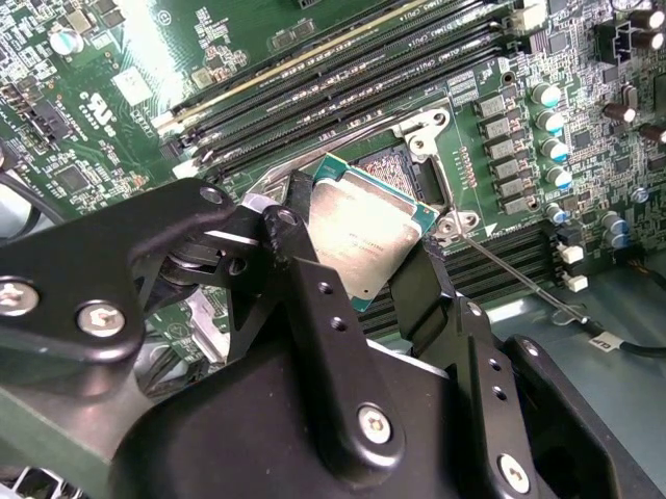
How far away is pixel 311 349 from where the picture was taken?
0.07 m

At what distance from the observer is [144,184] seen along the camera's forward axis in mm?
197

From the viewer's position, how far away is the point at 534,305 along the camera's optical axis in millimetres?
236

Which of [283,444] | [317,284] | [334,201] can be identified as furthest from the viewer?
[334,201]

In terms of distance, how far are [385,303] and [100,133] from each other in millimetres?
167

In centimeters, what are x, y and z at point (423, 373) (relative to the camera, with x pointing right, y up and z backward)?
(2.0, -2.8, -9.1)

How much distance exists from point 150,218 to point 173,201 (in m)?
0.01

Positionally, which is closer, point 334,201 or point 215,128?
point 334,201

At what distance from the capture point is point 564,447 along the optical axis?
94mm

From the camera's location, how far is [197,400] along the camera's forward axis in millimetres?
61

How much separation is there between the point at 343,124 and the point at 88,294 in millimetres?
139

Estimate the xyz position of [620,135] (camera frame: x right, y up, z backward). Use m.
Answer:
(0.133, 0.052, -0.188)

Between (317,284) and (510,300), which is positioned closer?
(317,284)

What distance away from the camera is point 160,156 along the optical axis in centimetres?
19.0

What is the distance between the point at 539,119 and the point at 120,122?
0.19 metres

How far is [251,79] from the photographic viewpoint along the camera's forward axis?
171 millimetres

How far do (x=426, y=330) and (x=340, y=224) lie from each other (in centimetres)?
4.6

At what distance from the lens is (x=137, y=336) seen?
63mm

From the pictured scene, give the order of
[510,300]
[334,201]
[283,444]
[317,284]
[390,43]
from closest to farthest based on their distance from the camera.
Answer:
[283,444] → [317,284] → [334,201] → [390,43] → [510,300]

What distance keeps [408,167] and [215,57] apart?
0.315ft

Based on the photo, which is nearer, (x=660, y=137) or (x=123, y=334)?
(x=123, y=334)

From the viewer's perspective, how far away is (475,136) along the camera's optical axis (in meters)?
0.19

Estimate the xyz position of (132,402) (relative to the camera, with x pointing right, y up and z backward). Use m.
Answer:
(-0.030, -0.024, -0.062)
